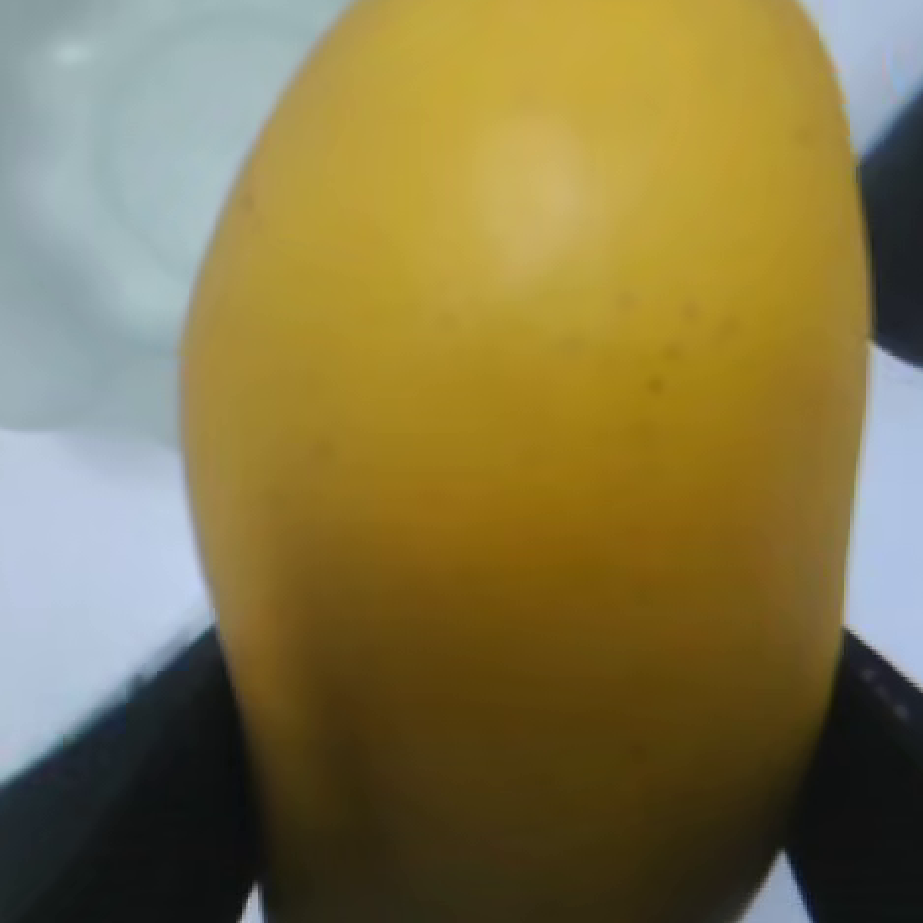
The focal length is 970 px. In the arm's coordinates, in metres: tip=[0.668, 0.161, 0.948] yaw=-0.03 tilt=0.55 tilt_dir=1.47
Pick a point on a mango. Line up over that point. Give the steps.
Mango: at (536, 453)
Spot straight below the gripper: (522, 670)
Offset right in the picture: about -0.003 m
Offset up in the picture: about 0.020 m
Picture right, in the arm's axes = (cos(yaw), sin(yaw)) = (cos(-0.03), sin(-0.03)) = (1.000, -0.030)
Picture up, in the arm's axes = (-sin(yaw), cos(yaw)) = (0.030, 1.000)
Move = offset right * picture right + offset up * picture up = -0.003 * (1.000, -0.030) + 0.020 * (0.030, 1.000) = (-0.002, 0.020) m
Target = tip + move = (0.668, 0.161) + (-0.002, 0.020) = (0.666, 0.181) m
Distance to move = sqrt((-0.002)^2 + 0.020^2) = 0.02010 m
Lined up before moving (within 0.02 m)? 0.02010 >= 0.02, so no
